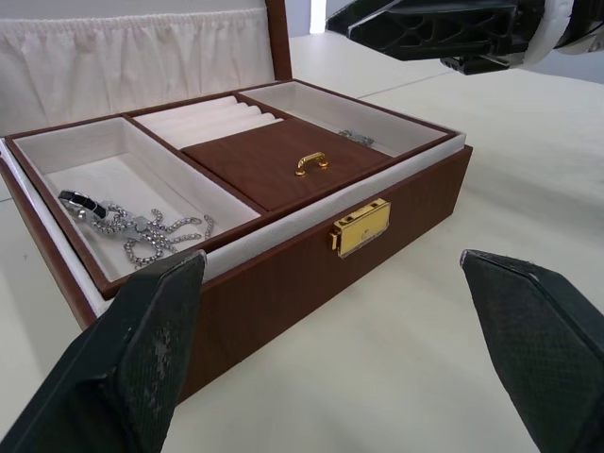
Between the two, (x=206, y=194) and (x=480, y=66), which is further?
(x=480, y=66)

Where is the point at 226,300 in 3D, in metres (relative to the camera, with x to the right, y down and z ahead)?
(-0.027, 0.027, 0.133)

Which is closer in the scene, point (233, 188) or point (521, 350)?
point (521, 350)

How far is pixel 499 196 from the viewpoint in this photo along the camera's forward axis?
27.8 centimetres

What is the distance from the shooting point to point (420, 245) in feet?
0.743

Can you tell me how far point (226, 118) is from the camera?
0.789ft

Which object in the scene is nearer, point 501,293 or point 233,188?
point 501,293

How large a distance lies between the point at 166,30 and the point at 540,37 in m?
0.237

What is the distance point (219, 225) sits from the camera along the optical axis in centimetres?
17.4

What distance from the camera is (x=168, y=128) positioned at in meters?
0.224

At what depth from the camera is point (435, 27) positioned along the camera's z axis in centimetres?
18.6

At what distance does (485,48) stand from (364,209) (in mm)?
113

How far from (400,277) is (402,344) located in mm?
45

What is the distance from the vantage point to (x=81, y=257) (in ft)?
0.408

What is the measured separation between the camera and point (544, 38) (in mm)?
193

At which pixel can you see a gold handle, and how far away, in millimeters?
[312, 157], 174 millimeters

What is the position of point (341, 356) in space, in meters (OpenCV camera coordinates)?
(0.017, 0.057, 0.160)

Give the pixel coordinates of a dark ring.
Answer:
(83, 202)

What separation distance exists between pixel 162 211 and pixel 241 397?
102mm
